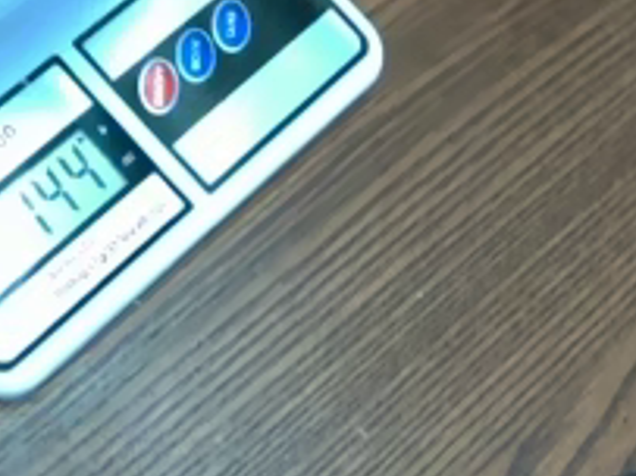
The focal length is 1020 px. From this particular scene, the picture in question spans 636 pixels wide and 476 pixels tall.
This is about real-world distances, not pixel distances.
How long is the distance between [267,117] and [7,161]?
73 mm

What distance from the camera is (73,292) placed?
25.5cm

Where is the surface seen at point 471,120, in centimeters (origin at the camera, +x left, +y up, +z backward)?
(-4.4, 3.5, -31.8)

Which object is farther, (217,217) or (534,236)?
(534,236)

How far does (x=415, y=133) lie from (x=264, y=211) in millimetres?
53

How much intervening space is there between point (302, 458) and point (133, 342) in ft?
0.176

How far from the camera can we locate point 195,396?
0.890 ft

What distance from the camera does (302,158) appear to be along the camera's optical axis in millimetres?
300

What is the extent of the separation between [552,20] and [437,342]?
113 mm

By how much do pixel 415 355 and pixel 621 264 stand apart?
0.227ft

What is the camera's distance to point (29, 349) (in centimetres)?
24.7

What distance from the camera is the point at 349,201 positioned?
0.300 m

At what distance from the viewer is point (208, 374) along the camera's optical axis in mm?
274

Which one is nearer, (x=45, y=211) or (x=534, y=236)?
(x=45, y=211)

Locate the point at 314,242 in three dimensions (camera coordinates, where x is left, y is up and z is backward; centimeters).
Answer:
(0.2, -0.1, -29.3)

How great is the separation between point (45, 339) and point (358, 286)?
90 mm

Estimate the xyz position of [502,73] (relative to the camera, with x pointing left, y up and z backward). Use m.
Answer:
(-0.054, 0.050, -0.326)

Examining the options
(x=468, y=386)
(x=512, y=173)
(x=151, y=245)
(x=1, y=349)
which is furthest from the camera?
(x=512, y=173)

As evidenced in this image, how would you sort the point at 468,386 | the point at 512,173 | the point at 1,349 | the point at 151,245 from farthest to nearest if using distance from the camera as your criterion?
1. the point at 512,173
2. the point at 468,386
3. the point at 151,245
4. the point at 1,349

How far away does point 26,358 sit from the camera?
0.247m

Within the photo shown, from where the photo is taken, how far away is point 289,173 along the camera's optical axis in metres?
0.297

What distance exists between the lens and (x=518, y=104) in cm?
32.4

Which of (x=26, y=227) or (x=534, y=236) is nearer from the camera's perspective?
(x=26, y=227)
